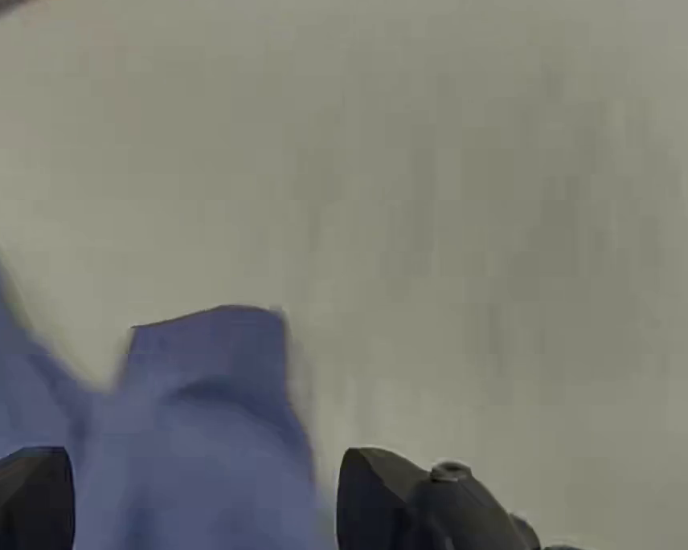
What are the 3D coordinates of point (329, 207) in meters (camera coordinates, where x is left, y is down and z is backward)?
(0.007, -0.037, -0.254)

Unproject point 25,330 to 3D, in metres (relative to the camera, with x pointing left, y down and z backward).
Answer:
(0.184, 0.036, -0.221)

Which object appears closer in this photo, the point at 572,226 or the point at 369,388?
the point at 369,388

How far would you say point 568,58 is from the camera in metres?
0.308

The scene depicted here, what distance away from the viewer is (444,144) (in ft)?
0.891

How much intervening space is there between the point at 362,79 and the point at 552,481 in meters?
0.276

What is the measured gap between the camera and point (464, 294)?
8.59 inches

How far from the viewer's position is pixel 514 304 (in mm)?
212

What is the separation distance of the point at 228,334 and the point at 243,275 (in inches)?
1.62

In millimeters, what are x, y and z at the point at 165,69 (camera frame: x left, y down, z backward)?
(153, -188, -362)

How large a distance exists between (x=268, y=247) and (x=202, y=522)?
14.2 cm

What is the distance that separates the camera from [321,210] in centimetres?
25.3

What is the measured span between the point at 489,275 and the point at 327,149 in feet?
0.413

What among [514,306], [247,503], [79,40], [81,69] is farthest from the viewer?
[79,40]

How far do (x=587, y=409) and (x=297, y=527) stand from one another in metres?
0.130

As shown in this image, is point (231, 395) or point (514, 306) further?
point (514, 306)

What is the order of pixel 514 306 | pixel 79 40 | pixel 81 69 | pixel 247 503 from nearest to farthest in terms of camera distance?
1. pixel 247 503
2. pixel 514 306
3. pixel 81 69
4. pixel 79 40

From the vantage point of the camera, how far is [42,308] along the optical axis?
0.761 ft

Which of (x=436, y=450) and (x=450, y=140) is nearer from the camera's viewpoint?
(x=436, y=450)

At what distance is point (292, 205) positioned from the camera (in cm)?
25.7

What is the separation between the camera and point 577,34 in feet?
1.068

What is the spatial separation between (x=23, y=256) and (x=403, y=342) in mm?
251

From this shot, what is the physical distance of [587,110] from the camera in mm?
277
